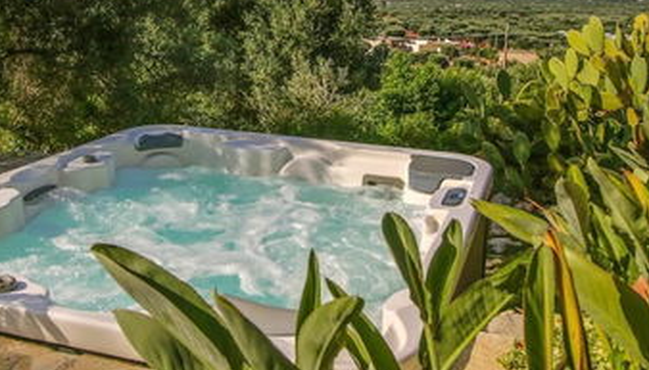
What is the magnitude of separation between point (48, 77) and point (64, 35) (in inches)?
22.0

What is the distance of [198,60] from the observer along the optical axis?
29.1ft

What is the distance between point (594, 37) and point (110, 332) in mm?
2950

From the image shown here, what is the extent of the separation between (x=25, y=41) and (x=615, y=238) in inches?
269

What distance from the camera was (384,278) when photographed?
4206 millimetres

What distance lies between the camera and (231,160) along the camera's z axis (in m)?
5.85

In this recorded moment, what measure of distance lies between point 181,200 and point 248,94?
6.11m

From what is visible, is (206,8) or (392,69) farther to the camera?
(206,8)

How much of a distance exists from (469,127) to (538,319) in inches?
138

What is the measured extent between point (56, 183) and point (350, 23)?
7.73m

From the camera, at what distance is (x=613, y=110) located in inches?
159

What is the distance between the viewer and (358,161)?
5.56 metres

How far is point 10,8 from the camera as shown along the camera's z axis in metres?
7.08

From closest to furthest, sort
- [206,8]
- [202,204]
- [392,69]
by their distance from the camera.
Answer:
1. [202,204]
2. [392,69]
3. [206,8]

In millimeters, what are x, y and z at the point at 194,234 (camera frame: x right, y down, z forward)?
(-814, 305, 4788)

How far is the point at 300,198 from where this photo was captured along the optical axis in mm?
5395

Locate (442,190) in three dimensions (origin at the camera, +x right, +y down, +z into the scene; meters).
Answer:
(0.68, 0.03, 4.47)

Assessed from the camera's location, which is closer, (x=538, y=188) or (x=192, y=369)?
(x=192, y=369)

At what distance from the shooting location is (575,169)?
1.79 m

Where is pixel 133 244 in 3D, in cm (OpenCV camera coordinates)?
(-112, 34, 445)

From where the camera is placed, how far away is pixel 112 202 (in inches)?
201

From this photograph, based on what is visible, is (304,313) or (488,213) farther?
(488,213)

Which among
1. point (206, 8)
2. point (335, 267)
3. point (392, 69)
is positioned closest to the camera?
point (335, 267)
